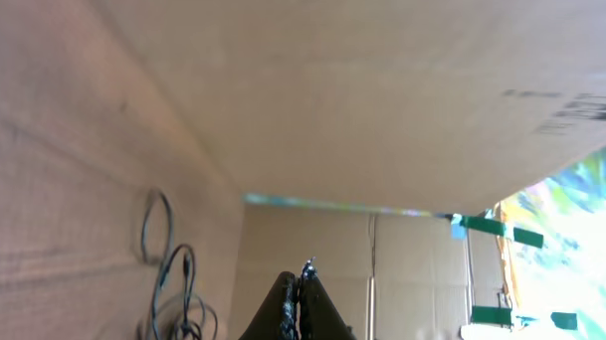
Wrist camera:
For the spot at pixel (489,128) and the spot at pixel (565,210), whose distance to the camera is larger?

Looks like the spot at pixel (565,210).

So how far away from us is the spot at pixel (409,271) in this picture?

The depth is 40.3 in.

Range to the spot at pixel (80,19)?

Somewhere near 12.8 in.

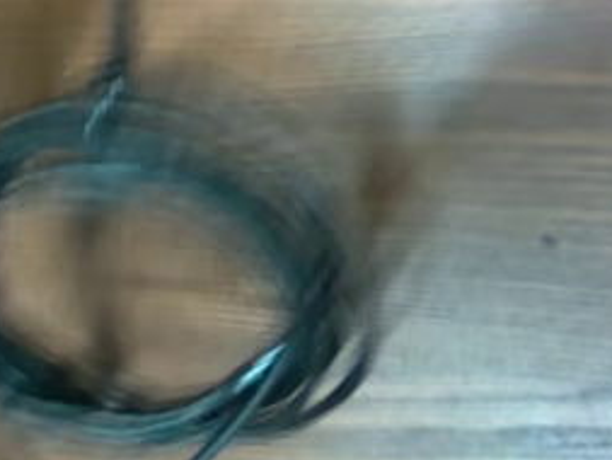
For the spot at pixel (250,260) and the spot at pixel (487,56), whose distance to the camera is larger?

Looks like the spot at pixel (250,260).

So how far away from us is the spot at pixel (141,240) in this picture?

The depth is 10.9 in.

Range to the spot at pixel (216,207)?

Somewhere near 10.4 in.

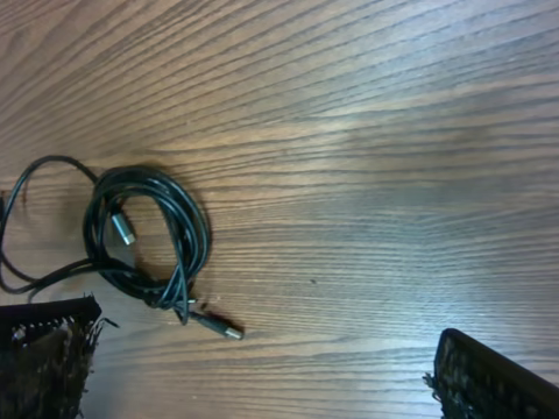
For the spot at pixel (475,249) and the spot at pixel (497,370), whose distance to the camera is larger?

Looks like the spot at pixel (475,249).

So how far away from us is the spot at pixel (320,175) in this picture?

The depth is 10.0 in.

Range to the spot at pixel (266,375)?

Somewhere near 12.9 in.

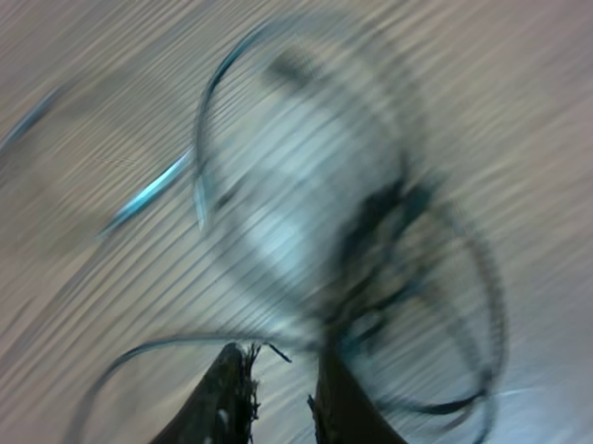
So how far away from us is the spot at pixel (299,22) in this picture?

The depth is 10.7 in.

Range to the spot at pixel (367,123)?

Somewhere near 10.5 in.

